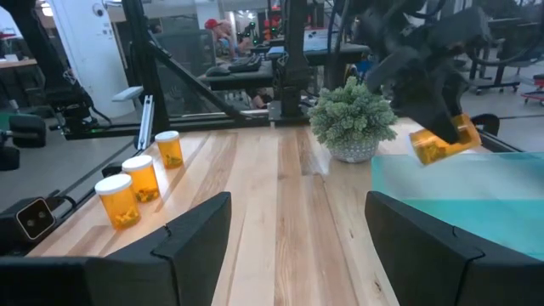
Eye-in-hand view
### From the fingertips, how far forward (along the gripper axis) is the white cap at column 116, row 183 (centimetres)?
23.2

### How far left or right of the fingertips is the white cap at column 116, row 183 (centimetres)?
21.8 to the left

